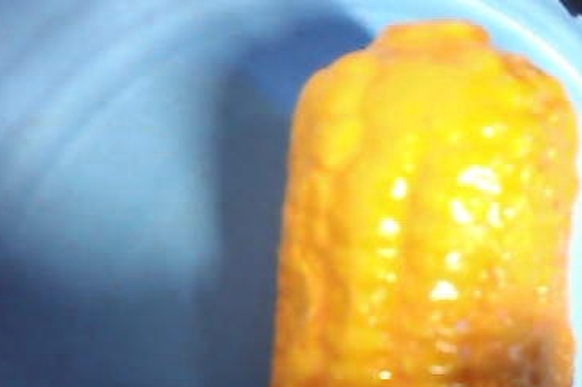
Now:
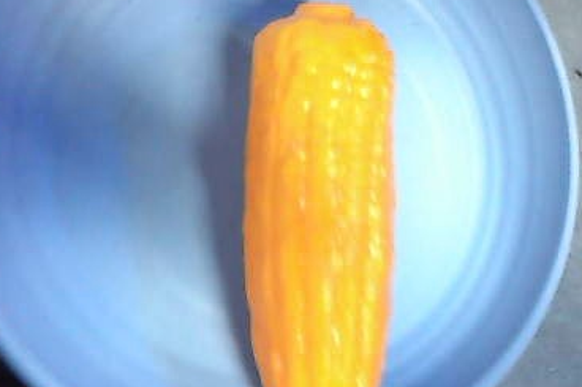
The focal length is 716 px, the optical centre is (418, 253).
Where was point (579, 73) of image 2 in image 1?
out of view
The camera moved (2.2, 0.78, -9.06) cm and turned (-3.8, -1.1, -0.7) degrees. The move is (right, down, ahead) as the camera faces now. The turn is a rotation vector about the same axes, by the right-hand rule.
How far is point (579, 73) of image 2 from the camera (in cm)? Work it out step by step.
Match in image 1: out of view, so can't triangulate
Estimated depth ~ 37.5 cm
